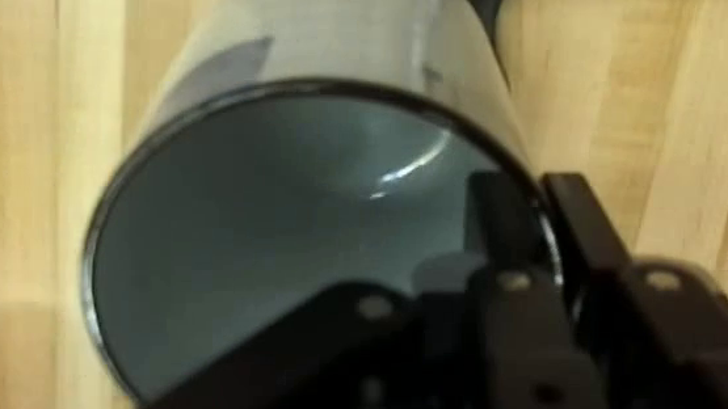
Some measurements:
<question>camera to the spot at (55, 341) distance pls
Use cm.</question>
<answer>Roughly 44.4 cm.</answer>
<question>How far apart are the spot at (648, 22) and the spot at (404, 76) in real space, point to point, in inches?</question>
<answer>Roughly 9.0 in.</answer>
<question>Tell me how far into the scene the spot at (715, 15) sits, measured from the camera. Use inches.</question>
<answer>Roughly 13.5 in.</answer>
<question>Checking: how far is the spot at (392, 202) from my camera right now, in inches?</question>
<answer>Roughly 8.9 in.</answer>
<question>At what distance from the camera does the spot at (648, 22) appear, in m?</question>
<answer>Roughly 0.347 m.</answer>
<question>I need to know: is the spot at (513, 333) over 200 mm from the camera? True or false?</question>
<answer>False.</answer>
